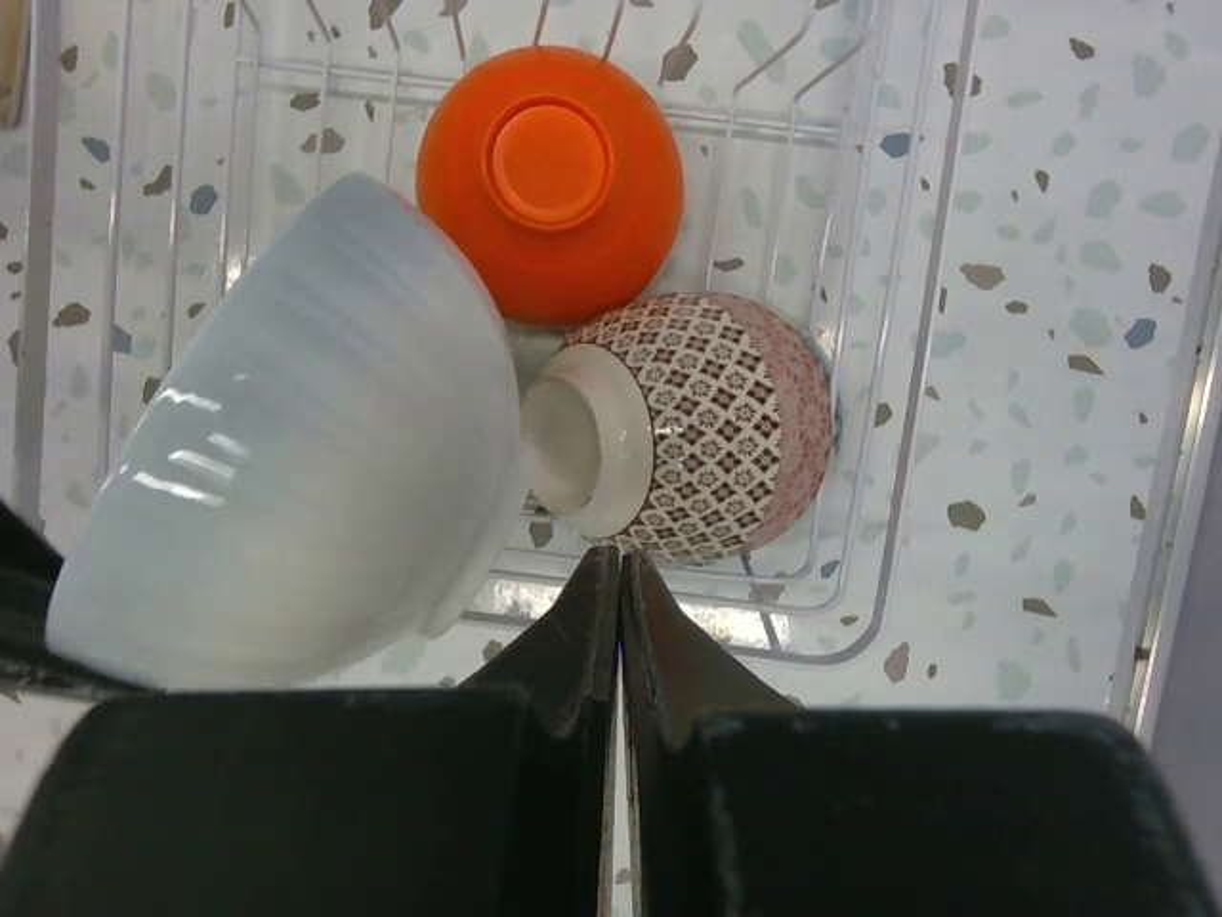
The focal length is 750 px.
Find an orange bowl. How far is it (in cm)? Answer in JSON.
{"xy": [548, 170], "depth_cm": 26.9}
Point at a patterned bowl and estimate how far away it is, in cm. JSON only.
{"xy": [680, 421], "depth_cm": 26.4}
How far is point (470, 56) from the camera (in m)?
0.352
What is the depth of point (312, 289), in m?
0.125
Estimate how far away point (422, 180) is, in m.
0.302
